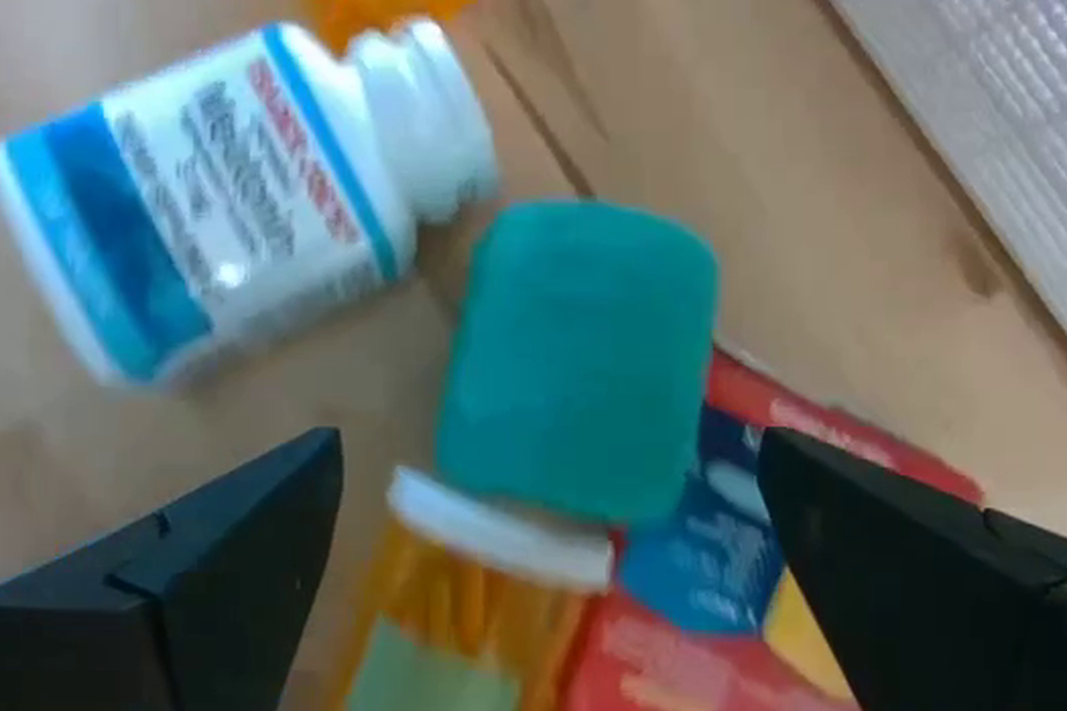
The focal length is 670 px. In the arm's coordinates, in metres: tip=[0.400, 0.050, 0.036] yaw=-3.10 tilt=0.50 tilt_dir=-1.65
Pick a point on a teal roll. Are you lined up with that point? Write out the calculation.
Teal roll: pixel (576, 366)
Going straight down, the gripper lands at: (561, 466)
Error right in the image ≈ 0.003 m
Error up in the image ≈ 0.018 m
Image right, in the arm's axes = (cos(yaw), sin(yaw)) = (cos(-3.10), sin(-3.10)) = (-0.999, -0.042)
Image up, in the arm's axes = (-sin(yaw), cos(yaw)) = (0.042, -0.999)
Move = error right × image right + error up × image up = 0.003 × (-0.999, -0.042) + 0.018 × (0.042, -0.999) = (-0.002, -0.018) m
Goal = tip + move = (0.400, 0.050) + (-0.002, -0.018) = (0.398, 0.032) m
Length of the move = √((-0.002)² + (-0.018)²) = 0.018 m
Lined up (within 0.02 m)? 0.018 < 0.02, so yes
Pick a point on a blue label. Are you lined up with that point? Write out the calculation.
Blue label: pixel (222, 191)
Going straight down, the gripper lands at: (561, 466)
Error right in the image ≈ -0.061 m
Error up in the image ≈ 0.049 m
Image right, in the arm's axes = (cos(yaw), sin(yaw)) = (cos(-3.10), sin(-3.10)) = (-0.999, -0.042)
Image up, in the arm's axes = (-sin(yaw), cos(yaw)) = (0.042, -0.999)
Move = error right × image right + error up × image up = -0.061 × (-0.999, -0.042) + 0.049 × (0.042, -0.999) = (0.063, -0.046) m
Goal = tip + move = (0.400, 0.050) + (0.063, -0.046) = (0.463, 0.004) m
Length of the move = √(0.063² + (-0.046)²) = 0.078 m
Lined up (within 0.02 m)? 0.078 ≥ 0.02, so no
